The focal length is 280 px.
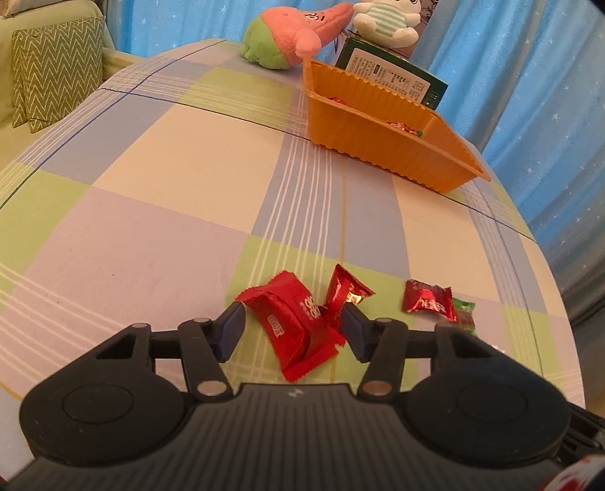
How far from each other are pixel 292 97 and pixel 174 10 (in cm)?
87.0

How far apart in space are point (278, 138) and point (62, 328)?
0.285 metres

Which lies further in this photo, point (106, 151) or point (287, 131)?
point (287, 131)

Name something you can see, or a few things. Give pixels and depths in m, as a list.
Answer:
- red packet (293, 325): 0.153 m

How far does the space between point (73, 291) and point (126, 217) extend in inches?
2.78

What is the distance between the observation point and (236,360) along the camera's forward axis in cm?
15.1

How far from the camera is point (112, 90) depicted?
0.938 feet

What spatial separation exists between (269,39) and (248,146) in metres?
0.298

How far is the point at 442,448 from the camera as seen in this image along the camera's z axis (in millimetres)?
37

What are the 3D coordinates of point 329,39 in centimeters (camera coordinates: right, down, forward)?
(7.1, -41.3, 47.5)

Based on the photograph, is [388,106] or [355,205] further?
[388,106]

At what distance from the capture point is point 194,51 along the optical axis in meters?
0.454

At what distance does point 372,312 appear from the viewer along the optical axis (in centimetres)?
20.4

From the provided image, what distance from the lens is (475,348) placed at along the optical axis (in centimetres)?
7.2

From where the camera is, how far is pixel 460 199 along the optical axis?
381 mm

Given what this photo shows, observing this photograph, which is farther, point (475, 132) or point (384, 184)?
point (475, 132)

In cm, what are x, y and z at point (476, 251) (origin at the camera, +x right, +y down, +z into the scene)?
(23.2, 1.6, 30.8)

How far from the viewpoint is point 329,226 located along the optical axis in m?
0.248
